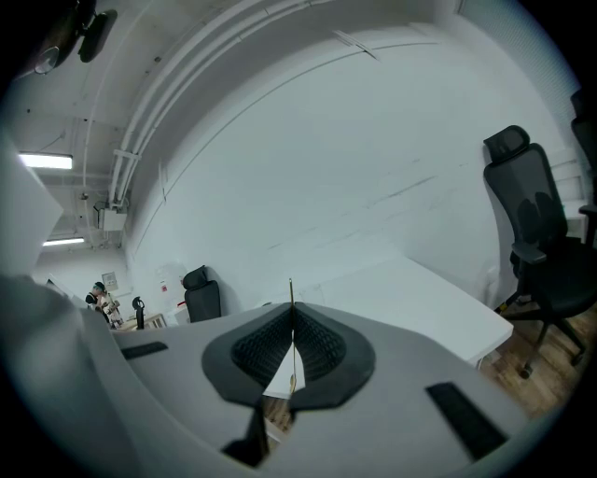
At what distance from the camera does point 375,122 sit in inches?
23.94

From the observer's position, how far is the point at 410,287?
0.372 metres

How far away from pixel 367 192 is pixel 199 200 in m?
1.318

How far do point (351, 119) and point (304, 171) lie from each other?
420 millimetres

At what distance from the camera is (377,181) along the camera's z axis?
2.116 feet

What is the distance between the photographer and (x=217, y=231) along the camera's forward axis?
1025mm

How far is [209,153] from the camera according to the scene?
1027 millimetres

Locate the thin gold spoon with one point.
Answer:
[290,290]

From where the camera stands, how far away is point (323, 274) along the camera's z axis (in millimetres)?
774

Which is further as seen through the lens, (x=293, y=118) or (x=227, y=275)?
(x=227, y=275)

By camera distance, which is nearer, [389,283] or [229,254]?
[389,283]

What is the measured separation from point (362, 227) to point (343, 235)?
106mm

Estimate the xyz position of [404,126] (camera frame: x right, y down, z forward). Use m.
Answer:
(0.596, -0.612, 0.555)

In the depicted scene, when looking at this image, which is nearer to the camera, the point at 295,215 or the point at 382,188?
the point at 382,188

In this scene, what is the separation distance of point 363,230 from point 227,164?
1063mm

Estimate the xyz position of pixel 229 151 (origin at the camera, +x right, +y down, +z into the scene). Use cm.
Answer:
(-52.9, -65.7, 94.3)

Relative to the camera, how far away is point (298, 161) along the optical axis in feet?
2.535

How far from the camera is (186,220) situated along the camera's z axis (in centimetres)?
118.5
